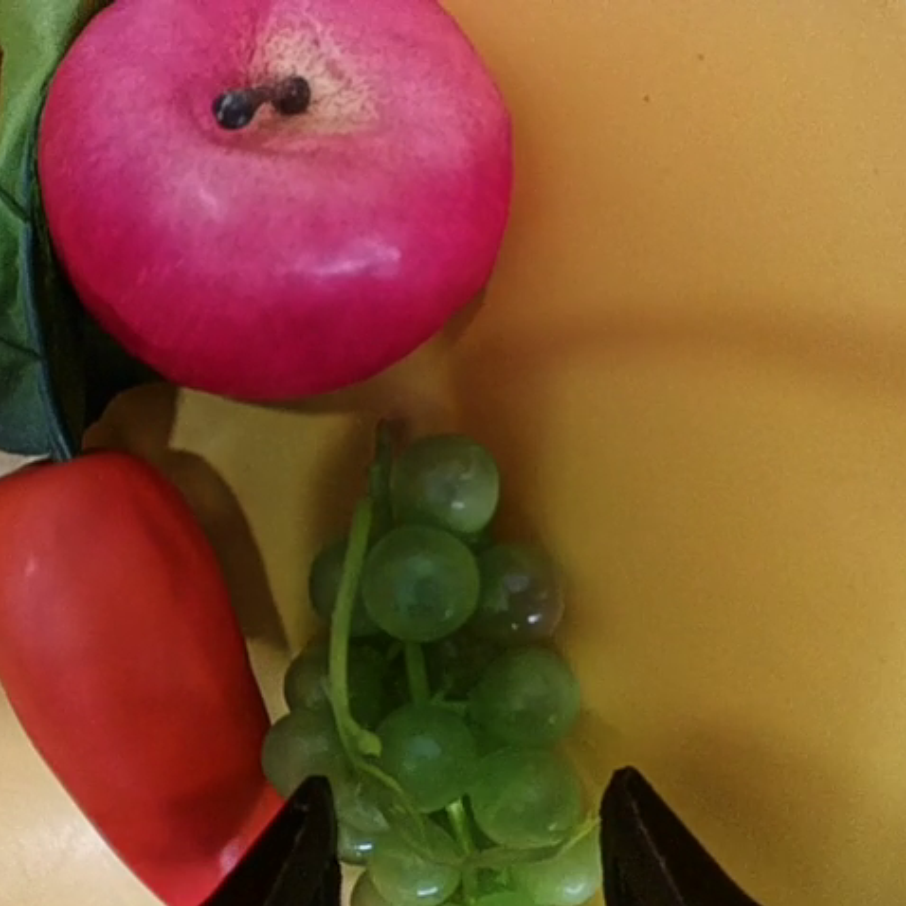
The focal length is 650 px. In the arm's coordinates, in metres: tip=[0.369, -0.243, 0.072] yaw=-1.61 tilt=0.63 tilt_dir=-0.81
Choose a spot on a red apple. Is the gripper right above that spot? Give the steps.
Red apple: pixel (275, 188)
Where the gripper would land: (456, 787)
Error right in the picture ≈ -0.031 m
Error up in the picture ≈ 0.084 m
Picture right, in the arm's axes = (cos(yaw), sin(yaw)) = (cos(-1.61), sin(-1.61)) = (-0.039, -0.999)
Picture up, in the arm's axes = (-sin(yaw), cos(yaw)) = (0.999, -0.039)
Move = error right * picture right + error up * picture up = -0.031 * (-0.039, -0.999) + 0.084 * (0.999, -0.039) = (0.085, 0.028) m
Target = tip + move = (0.369, -0.243) + (0.085, 0.028) = (0.454, -0.215) m
Length of the move = sqrt(0.085^2 + 0.028^2) = 0.089 m
Lined up (within 0.02 m)? 0.089 >= 0.02, so no
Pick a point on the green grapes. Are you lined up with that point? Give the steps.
Green grapes: pixel (434, 643)
Where the gripper would land: (456, 787)
Error right in the picture ≈ 0.000 m
Error up in the picture ≈ 0.023 m
Picture right, in the arm's axes = (cos(yaw), sin(yaw)) = (cos(-1.61), sin(-1.61)) = (-0.039, -0.999)
Picture up, in the arm's axes = (-sin(yaw), cos(yaw)) = (0.999, -0.039)
Move = error right * picture right + error up * picture up = 0.000 * (-0.039, -0.999) + 0.023 * (0.999, -0.039) = (0.023, -0.001) m
Target = tip + move = (0.369, -0.243) + (0.023, -0.001) = (0.392, -0.244) m
Length of the move = sqrt(0.023^2 + (-0.001)^2) = 0.023 m
Lined up (within 0.02 m)? 0.023 >= 0.02, so no
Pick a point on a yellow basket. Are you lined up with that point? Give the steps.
Yellow basket: pixel (759, 474)
Where the gripper would land: (456, 787)
Error right in the picture ≈ 0.023 m
Error up in the picture ≈ 0.051 m
Picture right, in the arm's axes = (cos(yaw), sin(yaw)) = (cos(-1.61), sin(-1.61)) = (-0.039, -0.999)
Picture up, in the arm's axes = (-sin(yaw), cos(yaw)) = (0.999, -0.039)
Move = error right * picture right + error up * picture up = 0.023 * (-0.039, -0.999) + 0.051 * (0.999, -0.039) = (0.050, -0.025) m
Target = tip + move = (0.369, -0.243) + (0.050, -0.025) = (0.419, -0.268) m
Length of the move = sqrt(0.050^2 + (-0.025)^2) = 0.056 m
Lined up (within 0.02 m)? 0.056 >= 0.02, so no
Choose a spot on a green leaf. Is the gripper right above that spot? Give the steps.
Green leaf: pixel (19, 285)
Where the gripper would land: (456, 787)
Error right in the picture ≈ -0.066 m
Error up in the picture ≈ 0.080 m
Picture right, in the arm's axes = (cos(yaw), sin(yaw)) = (cos(-1.61), sin(-1.61)) = (-0.039, -0.999)
Picture up, in the arm's axes = (-sin(yaw), cos(yaw)) = (0.999, -0.039)
Move = error right * picture right + error up * picture up = -0.066 * (-0.039, -0.999) + 0.080 * (0.999, -0.039) = (0.082, 0.063) m
Target = tip + move = (0.369, -0.243) + (0.082, 0.063) = (0.451, -0.180) m
Length of the move = sqrt(0.082^2 + 0.063^2) = 0.103 m
Lined up (within 0.02 m)? 0.103 >= 0.02, so no
